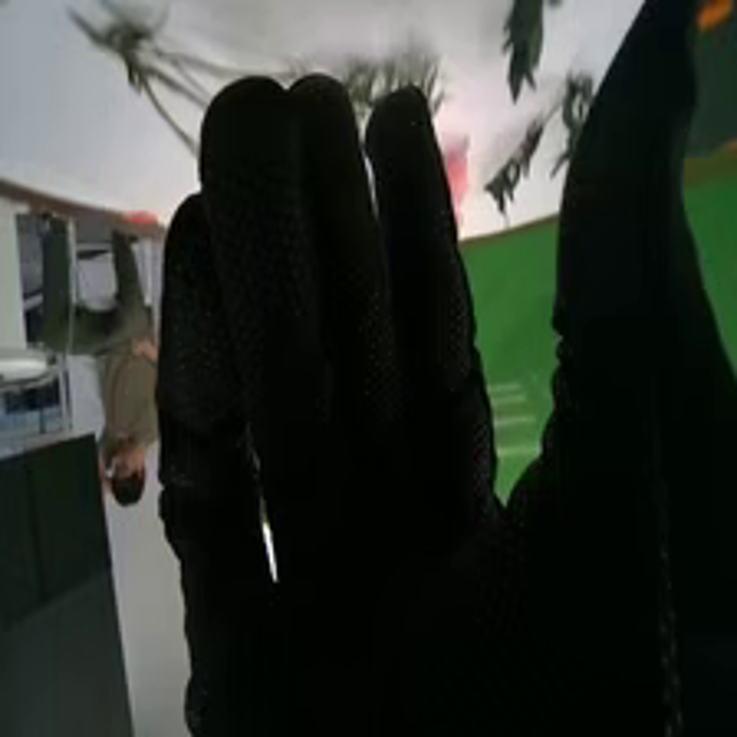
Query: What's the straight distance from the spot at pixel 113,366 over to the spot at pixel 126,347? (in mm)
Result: approx 145 millimeters
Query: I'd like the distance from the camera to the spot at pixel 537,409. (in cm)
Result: Close to 130.5 centimeters.
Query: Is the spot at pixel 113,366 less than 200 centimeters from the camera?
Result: no
